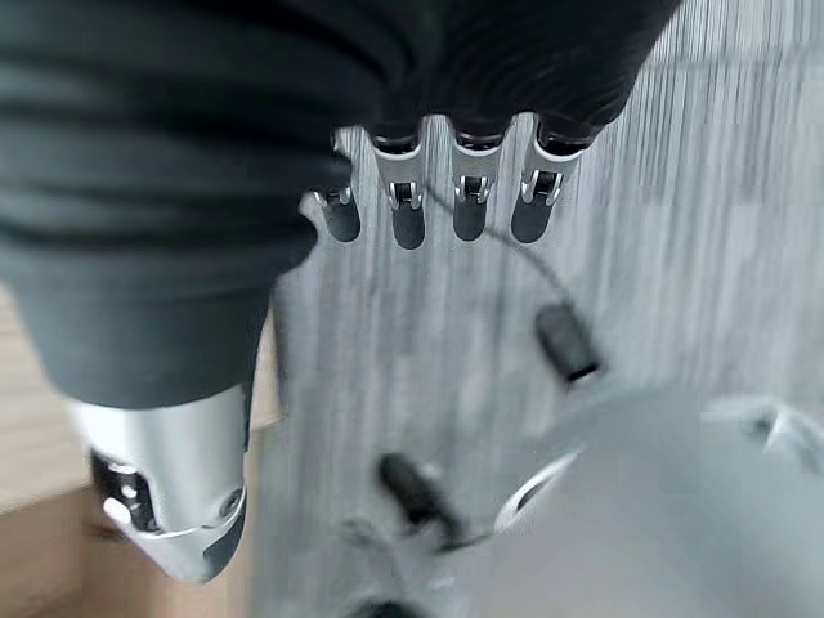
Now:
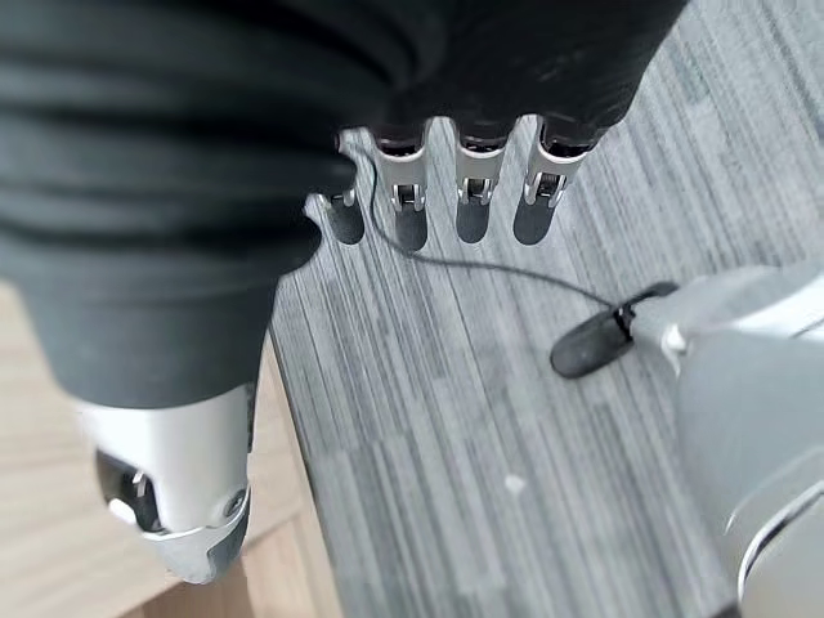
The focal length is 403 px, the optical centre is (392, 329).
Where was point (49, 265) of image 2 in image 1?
on the gripper
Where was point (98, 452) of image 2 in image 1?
on the gripper
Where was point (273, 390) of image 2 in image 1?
hidden
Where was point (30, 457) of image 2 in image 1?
out of view
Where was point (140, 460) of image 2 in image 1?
on the gripper
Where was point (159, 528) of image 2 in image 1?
on the gripper
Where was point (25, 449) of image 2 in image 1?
out of view
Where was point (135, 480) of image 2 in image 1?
on the gripper
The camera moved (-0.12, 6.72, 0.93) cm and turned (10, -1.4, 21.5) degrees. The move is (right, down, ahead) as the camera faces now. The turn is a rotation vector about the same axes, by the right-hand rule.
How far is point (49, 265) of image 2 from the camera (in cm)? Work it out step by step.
In image 1: it moves with the camera, so can't triangulate
Depth by eye ≈ 4.6 cm
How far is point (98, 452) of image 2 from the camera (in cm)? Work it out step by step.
In image 1: it moves with the camera, so can't triangulate
Depth by eye ≈ 6.3 cm
